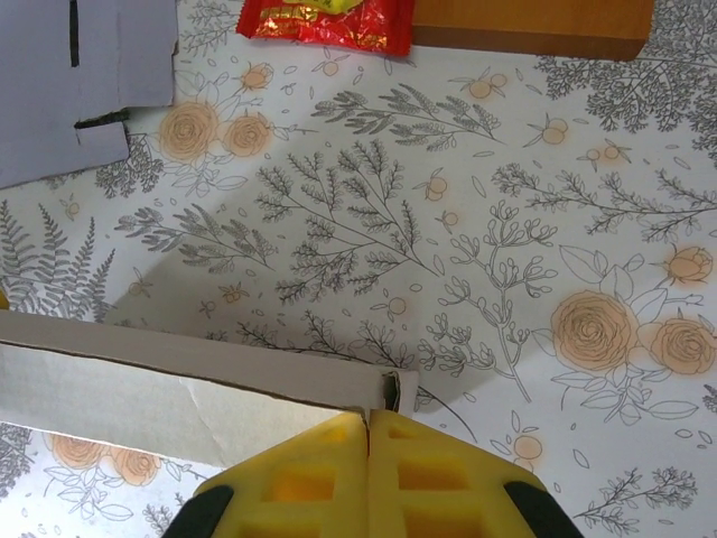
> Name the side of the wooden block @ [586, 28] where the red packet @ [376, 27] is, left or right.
left
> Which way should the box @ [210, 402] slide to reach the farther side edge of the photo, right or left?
right
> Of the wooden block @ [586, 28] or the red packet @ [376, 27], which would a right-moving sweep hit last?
the wooden block
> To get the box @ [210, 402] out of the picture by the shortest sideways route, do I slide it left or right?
left
